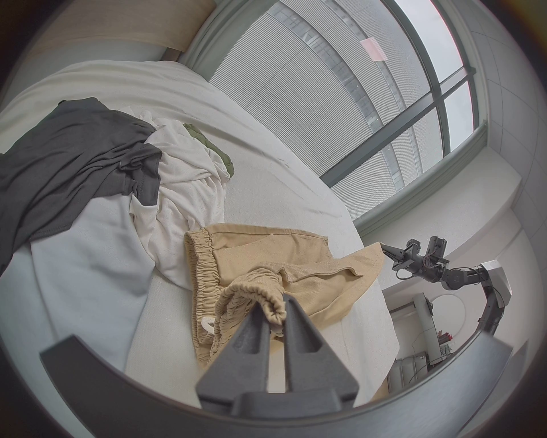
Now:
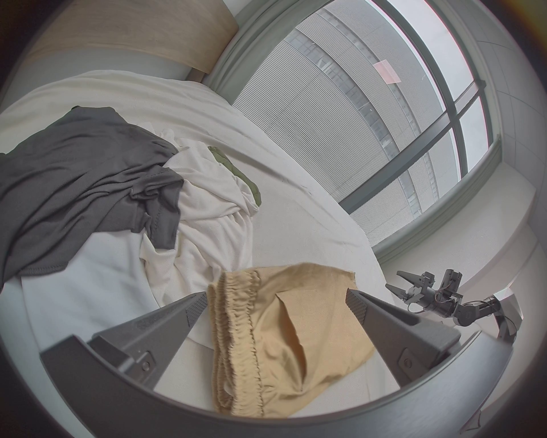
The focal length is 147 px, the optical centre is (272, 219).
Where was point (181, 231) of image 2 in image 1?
[161, 192]
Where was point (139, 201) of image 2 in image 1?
[127, 171]
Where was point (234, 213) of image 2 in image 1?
[206, 178]
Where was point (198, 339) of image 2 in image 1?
[178, 282]
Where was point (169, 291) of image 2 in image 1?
[153, 239]
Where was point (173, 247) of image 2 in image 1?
[155, 203]
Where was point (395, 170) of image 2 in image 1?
[375, 145]
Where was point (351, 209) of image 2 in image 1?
[332, 182]
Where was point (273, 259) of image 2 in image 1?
[245, 220]
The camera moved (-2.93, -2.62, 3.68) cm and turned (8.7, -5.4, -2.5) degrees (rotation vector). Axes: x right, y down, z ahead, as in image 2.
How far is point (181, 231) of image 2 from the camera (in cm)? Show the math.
Same point in image 1: (161, 192)
Lens distortion: too large to triangulate
Depth ≈ 13.0 cm
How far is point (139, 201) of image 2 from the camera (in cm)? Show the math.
Same point in image 1: (127, 171)
Lens distortion: too large to triangulate
Depth ≈ 11.4 cm
